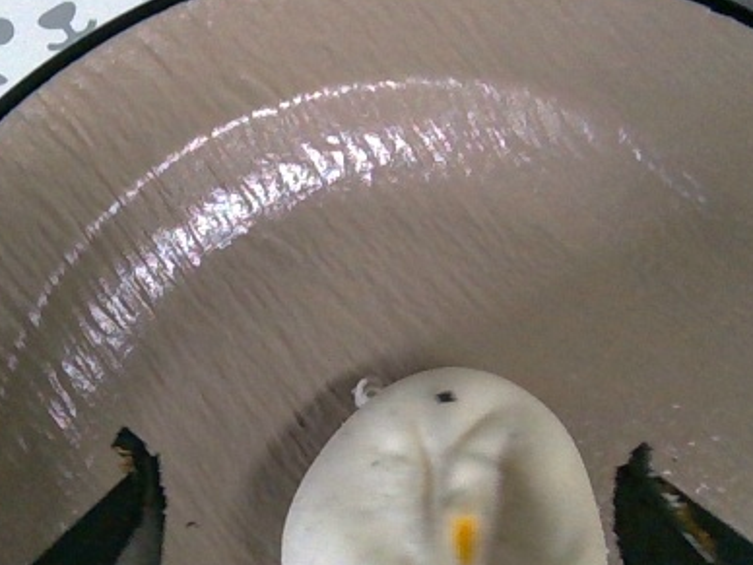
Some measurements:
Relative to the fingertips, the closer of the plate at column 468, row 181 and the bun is the bun.
